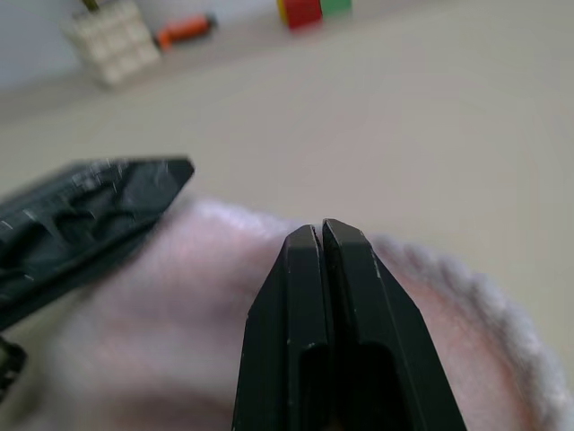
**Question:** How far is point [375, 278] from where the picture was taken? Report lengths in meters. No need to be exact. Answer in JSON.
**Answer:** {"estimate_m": 0.07}

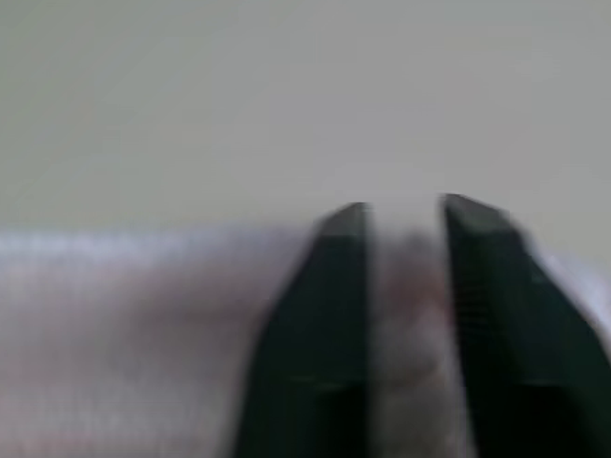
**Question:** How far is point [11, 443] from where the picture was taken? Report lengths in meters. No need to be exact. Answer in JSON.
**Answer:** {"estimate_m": 0.10}

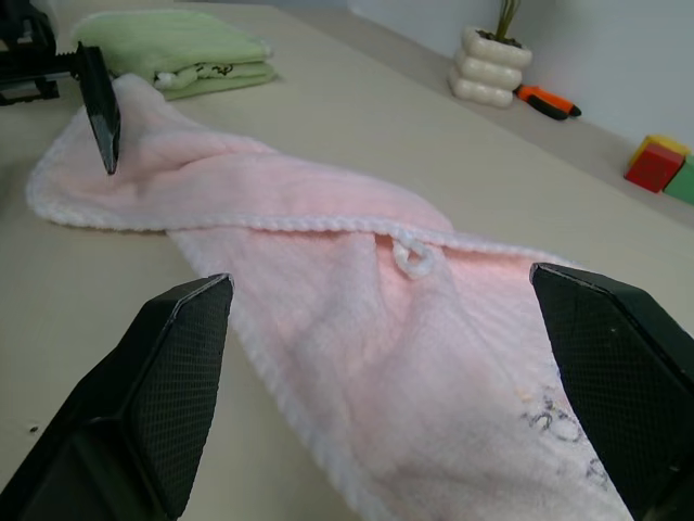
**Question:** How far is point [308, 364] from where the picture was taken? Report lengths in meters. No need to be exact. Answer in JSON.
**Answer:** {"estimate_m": 0.21}

